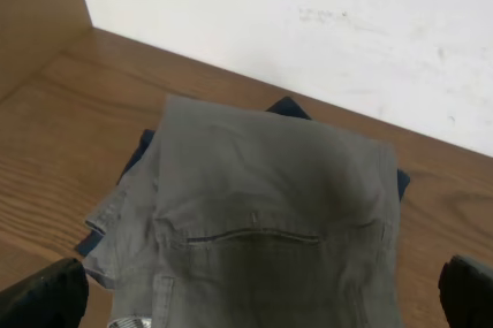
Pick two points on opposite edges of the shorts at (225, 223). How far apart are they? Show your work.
Real span ≈ 30.1 cm
Endpoints: (88, 223), (399, 223)
Apparent span = 399 - 88 = 311 px
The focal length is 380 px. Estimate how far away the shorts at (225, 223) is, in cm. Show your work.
Depth = focal length × real span / apparent span = 380 × 30.1 / 311 = 36.8 cm
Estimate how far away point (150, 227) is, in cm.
33.7
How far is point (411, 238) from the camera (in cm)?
43.7
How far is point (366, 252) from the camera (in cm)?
33.8
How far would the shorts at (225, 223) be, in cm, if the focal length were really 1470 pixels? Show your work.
Depth = focal length × real span / apparent span = 1470 × 30.1 / 311 = 142.3 cm
